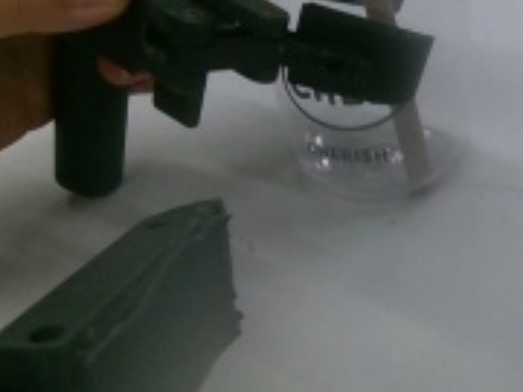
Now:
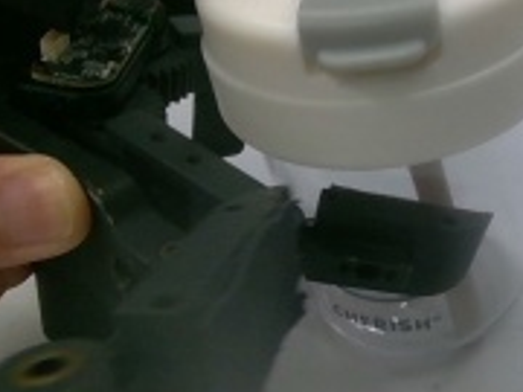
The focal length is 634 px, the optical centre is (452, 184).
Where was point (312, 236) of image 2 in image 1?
[293, 36]
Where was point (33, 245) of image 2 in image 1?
[89, 7]
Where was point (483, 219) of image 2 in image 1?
[427, 41]
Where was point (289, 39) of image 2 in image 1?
out of view
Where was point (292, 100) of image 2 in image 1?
out of view
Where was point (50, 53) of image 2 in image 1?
out of view
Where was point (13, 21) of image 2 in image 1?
out of view
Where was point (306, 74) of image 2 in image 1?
out of view
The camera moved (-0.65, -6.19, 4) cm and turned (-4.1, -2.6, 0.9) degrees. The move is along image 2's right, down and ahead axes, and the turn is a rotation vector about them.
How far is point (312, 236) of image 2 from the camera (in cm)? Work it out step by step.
Match in image 1: (293, 36)
Lens distortion: small
Without the rotation = (293, 36) rotated by (4.1, 2.6, -0.9) degrees = (318, -9)
Disparity in y = -9 − 236 = -245 px
Pixels from centre = -9 − 184 = -193 px
Depth = (focal length × move down − pixels from centre × move ahead) ÷ disparity = (634 × (-6.19) − (-193) × 4) ÷ (-245) = (-3924.46 − (-772)) ÷ (-245) = -3152.46 ÷ (-245) = 12.9 cm
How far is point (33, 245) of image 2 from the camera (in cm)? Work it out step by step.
Match in image 1: (89, 7)
Lens distortion: small
Without the rotation = (89, 7) rotated by (4.1, 2.6, -0.9) degrees = (116, -32)
Disparity in y = -32 − 245 = -277 px
Pixels from centre = -32 − 184 = -216 px
Depth = (focal length × move down − pixels from centre × move ahead) ÷ disparity = (634 × (-6.19) − (-216) × 4) ÷ (-277) = (-3924.46 − (-864)) ÷ (-277) = -3060.46 ÷ (-277) = 11.0 cm
